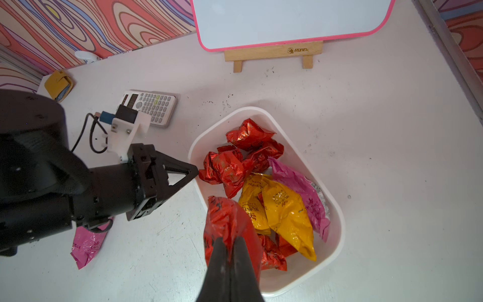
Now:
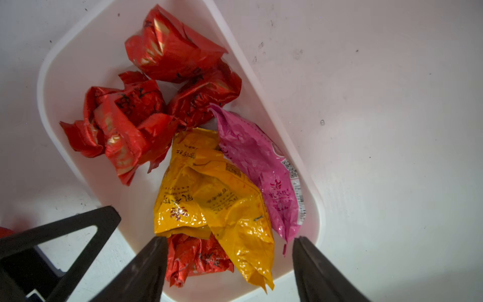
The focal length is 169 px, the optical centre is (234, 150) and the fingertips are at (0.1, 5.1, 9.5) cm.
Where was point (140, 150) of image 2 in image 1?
[241, 173]
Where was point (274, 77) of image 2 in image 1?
[316, 163]
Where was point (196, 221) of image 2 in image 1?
[261, 224]
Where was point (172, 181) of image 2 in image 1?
[247, 197]
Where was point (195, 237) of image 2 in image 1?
[261, 234]
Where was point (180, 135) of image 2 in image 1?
[249, 176]
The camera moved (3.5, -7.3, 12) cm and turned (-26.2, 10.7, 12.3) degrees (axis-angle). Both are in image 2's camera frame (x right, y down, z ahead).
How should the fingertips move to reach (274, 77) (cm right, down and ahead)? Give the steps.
In image 1: (316, 163)
Lens distortion: small
Without the rotation = (316, 163) rotated by (26.2, -10.7, -12.3) degrees = (278, 69)
Parallax in y = 69 − 77 = -8 px, too small to triangulate
Depth ≈ 18.4 cm
Right of the camera ≈ 4.3 cm
Down from the camera ≈ -7.5 cm
Offset = (right, down, depth) − fingertips = (4.3, -7.5, 18.4) − (0.1, 5.1, 9.5) = (4.2, -12.6, 8.9) cm
Would closing now pinch that exact spot? no
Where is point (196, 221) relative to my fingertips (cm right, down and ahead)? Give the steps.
In image 1: (261, 224)
Lens distortion: small
Without the rotation = (261, 224) rotated by (26.2, -10.7, -12.3) degrees = (234, 139)
Parallax in y = 139 − 221 = -82 px
Pixels from centre = 139 − 150 = -11 px
Depth = (focal length × move down − pixels from centre × move ahead) ÷ parallax = (169 × (-7.3) − (-11) × 12) ÷ (-82) = (-1233.7 − (-132)) ÷ (-82) = -1101.7 ÷ (-82) = 13.4 cm
Right of the camera ≈ -3.1 cm
Down from the camera ≈ 5.2 cm
Offset = (right, down, depth) − fingertips = (-3.1, 5.2, 13.4) − (0.1, 5.1, 9.5) = (-3.2, 0.1, 3.9) cm
Would closing now pinch that exact spot? no
